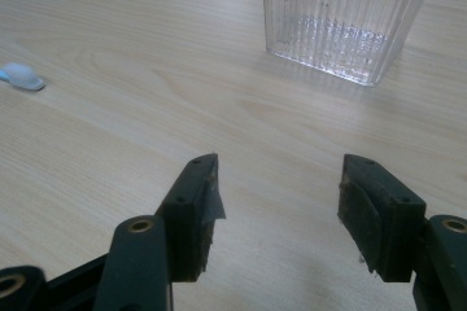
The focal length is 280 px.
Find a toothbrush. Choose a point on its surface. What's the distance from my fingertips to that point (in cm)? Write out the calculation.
Where the fingertips would meet: pixel (276, 177), depth: about 11.2 cm
Toothbrush: pixel (16, 74), depth: about 21.5 cm
Forward = object depth - fingertip depth = 21.5 - 11.2 = 10.3 cm
Right of the fingertips: about -19.1 cm
Down from the fingertips: about -7.1 cm
Distance = sqrt(forward^2 + right^2 + down^2) = sqrt(10.3^2 + (-19.1)^2 + (-7.1)^2) = 22.8 cm
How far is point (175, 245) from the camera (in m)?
0.071
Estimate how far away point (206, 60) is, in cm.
24.1
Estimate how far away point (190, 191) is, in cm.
7.6
